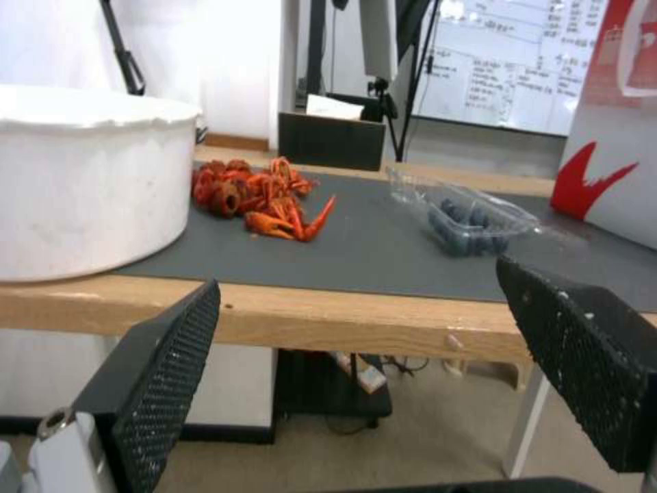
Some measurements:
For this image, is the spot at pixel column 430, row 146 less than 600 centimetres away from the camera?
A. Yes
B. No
A

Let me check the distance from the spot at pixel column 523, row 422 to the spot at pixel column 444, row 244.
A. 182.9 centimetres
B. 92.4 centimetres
B

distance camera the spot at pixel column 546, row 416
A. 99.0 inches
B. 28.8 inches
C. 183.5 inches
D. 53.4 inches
D

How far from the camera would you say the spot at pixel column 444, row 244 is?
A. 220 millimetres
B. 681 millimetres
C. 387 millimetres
C

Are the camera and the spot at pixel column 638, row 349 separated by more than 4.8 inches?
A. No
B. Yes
A

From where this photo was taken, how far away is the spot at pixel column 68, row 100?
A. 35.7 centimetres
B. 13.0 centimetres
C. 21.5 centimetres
A

